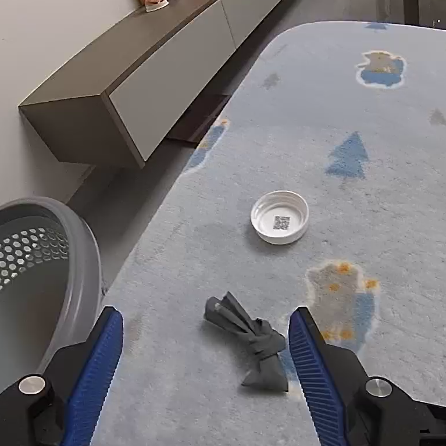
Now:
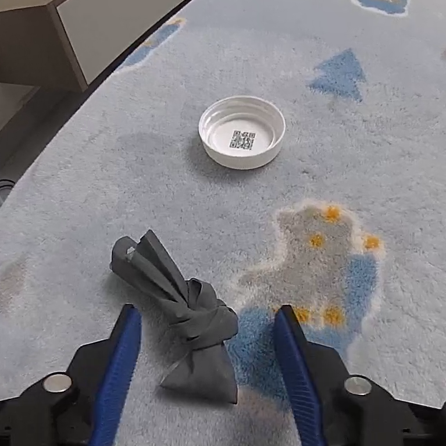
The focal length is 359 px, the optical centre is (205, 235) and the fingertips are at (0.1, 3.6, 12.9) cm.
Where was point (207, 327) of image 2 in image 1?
[267, 345]
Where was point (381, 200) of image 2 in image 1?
[378, 253]
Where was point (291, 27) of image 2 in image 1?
[310, 118]
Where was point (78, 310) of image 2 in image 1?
[183, 346]
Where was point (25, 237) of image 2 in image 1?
[138, 302]
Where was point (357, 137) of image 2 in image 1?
[361, 208]
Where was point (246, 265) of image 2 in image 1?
[289, 307]
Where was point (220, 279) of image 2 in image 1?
[274, 318]
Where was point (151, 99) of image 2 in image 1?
[214, 195]
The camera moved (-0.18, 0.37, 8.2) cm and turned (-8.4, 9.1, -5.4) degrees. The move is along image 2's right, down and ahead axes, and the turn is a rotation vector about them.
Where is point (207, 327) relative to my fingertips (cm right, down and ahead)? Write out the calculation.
Match in image 1: (267, 345)
Lens distortion: too large to triangulate
Depth by eye ~ 11.0 cm
Right of the camera = (x - centre x) * depth / focal length = (207 - 205) * 11.0 / 359 = 0.1 cm
Down from the camera = (y - centre y) * depth / focal length = (327 - 235) * 11.0 / 359 = 2.8 cm
From the fingertips = (right, down, depth) - fingertips = (0.1, 2.8, 11.0) - (0.1, 3.6, 12.9) = (0.0, -0.8, -1.9) cm
Between the fingers? maybe
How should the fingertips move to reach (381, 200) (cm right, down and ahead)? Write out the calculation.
Match in image 1: (378, 253)
Lens distortion: significant, but it mostly cancels in the depth
Without the rotation = (378, 253) rotated by (8.4, -9.1, 5.4) degrees = (312, 213)
Shift in x = 312 - 381 = -69 px
Pixels from centre = 312 - 205 = 107 px
Depth = (focal length * move right - pixels from centre * move ahead) / shift = (359 * (-0.18) - 107 * 8.2) / (-69) = (-64.62 - 877.4) / (-69) = -942.02 / (-69) = 13.7 cm
Right of the camera ~ 7.3 cm
Down from the camera ~ -1.5 cm
From the fingertips = (right, down, depth) - fingertips = (7.3, -1.5, 13.7) - (0.1, 3.6, 12.9) = (7.2, -5.1, 0.8) cm
Between the fingers? no
